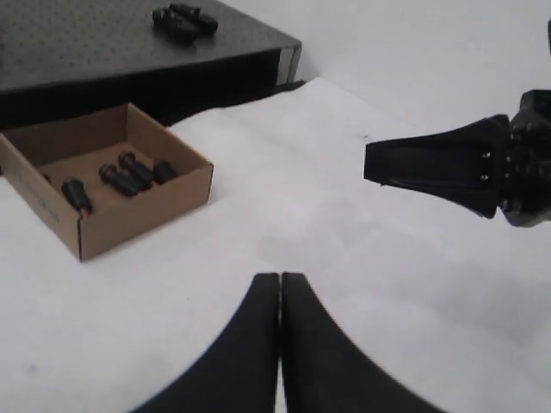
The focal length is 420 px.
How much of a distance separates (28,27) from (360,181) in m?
0.518

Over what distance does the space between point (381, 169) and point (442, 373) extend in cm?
22.3

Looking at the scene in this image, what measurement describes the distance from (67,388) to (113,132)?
1.005 ft

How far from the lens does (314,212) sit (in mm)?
507

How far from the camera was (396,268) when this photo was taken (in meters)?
0.460

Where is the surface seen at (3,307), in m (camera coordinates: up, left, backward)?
(-0.092, 0.209, -0.329)

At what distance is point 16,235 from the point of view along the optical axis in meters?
0.386

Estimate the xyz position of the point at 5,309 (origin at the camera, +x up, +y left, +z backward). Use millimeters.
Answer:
(-93, 207, -328)

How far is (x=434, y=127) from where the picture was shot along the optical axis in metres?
0.731

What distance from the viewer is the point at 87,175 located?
0.468m

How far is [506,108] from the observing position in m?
0.645

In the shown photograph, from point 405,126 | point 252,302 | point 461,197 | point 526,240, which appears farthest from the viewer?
point 405,126

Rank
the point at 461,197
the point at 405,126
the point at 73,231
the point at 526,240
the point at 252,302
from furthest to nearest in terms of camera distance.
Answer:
the point at 405,126 > the point at 526,240 > the point at 73,231 > the point at 461,197 > the point at 252,302

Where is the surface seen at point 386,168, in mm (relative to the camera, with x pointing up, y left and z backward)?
(11, -63, -245)

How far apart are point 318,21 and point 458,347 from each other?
624 mm

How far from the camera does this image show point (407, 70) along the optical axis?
72.5 centimetres

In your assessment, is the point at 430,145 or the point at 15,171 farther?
the point at 15,171

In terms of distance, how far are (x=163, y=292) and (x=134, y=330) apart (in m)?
0.042

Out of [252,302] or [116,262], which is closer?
[252,302]

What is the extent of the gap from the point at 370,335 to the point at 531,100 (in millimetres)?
245

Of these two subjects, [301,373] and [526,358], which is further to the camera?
[526,358]

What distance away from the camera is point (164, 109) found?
64.7 centimetres

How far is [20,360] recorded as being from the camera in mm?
301
